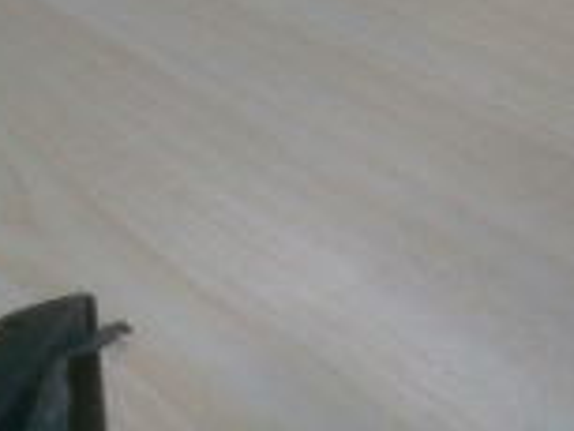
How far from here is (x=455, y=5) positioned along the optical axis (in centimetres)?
18.6

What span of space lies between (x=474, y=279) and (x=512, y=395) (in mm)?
23

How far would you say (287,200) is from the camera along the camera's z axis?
0.17 m

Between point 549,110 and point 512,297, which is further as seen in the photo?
point 549,110

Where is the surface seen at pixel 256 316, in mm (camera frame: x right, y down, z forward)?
(-5, 19, 151)

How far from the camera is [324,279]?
0.15m

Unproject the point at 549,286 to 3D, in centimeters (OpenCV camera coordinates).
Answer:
(4.6, 1.3, 14.2)

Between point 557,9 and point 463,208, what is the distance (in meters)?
0.06

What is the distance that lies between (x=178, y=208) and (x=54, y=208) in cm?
2.9

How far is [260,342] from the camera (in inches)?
5.83

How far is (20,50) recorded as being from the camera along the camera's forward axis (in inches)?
8.33

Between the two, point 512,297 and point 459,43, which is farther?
point 459,43

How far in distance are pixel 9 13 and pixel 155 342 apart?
0.371ft

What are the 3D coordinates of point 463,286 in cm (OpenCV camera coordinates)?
(3.2, 1.3, 14.5)

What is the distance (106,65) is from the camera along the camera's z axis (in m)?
0.20

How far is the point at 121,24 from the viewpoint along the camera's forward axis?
20.8 cm

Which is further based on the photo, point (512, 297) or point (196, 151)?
point (196, 151)

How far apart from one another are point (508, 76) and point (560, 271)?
4.8 cm

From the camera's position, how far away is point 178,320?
15.5cm

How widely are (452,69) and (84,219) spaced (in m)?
0.08

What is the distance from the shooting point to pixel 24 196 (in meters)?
0.18
